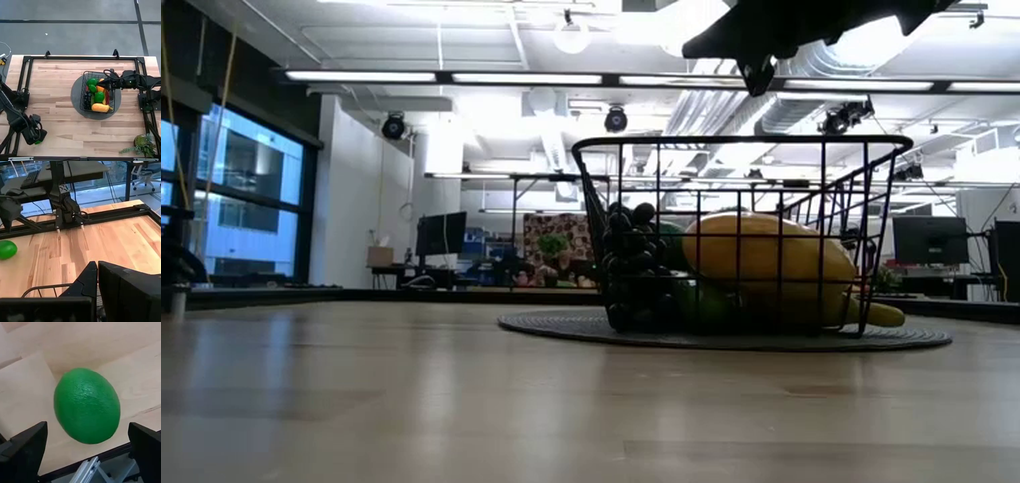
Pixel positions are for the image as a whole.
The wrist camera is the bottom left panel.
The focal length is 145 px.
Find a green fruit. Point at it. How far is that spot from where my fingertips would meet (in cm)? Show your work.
Where the fingertips would meet: at (91, 429), depth ≈ 11.0 cm
Green fruit: at (87, 405), depth ≈ 13.0 cm
Ahead = object depth − fingertip depth = 13.0 − 11.0 = 2.0 cm
Right of the fingertips ≈ -0.2 cm
Down from the fingertips ≈ -1.8 cm
Total distance = √(ahead² + right² + down²) = √(2.0² + (-0.2)² + (-1.8)²) = 2.7 cm
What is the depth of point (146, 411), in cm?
22.3
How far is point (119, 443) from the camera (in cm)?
25.1
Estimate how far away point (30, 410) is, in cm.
19.6
